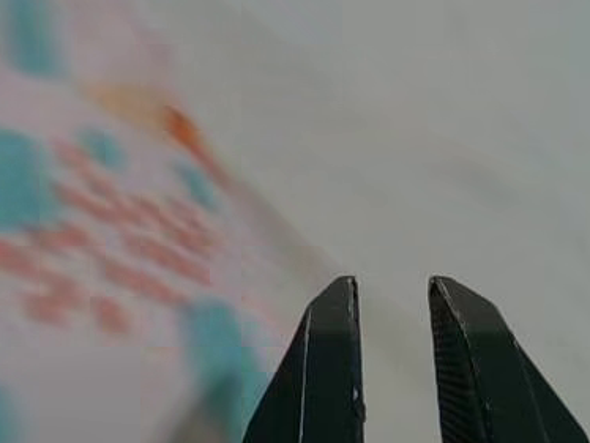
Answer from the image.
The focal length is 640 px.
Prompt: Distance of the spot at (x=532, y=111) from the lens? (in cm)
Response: 44.1 cm

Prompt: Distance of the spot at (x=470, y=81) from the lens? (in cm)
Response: 44.9 cm

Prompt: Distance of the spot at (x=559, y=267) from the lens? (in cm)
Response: 35.6 cm

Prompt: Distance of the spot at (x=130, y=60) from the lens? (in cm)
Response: 22.6 cm

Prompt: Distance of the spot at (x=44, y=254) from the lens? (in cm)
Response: 14.7 cm

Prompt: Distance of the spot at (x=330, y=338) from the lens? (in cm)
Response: 8.7 cm

